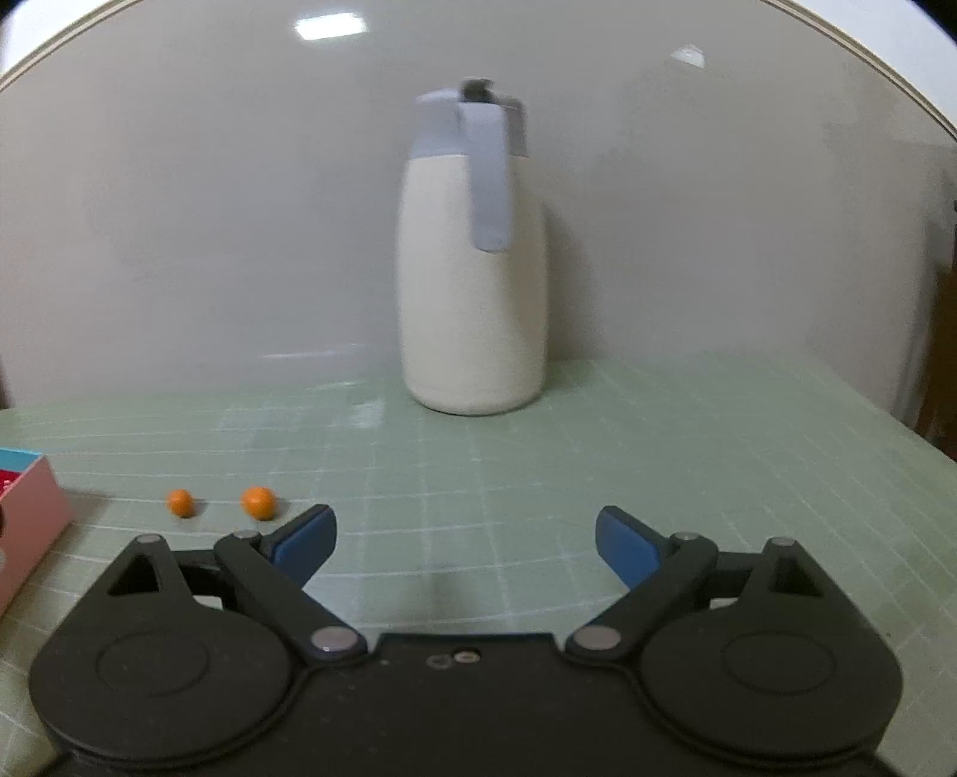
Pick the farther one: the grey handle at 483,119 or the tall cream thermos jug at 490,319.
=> The tall cream thermos jug
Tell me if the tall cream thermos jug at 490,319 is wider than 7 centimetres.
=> Yes
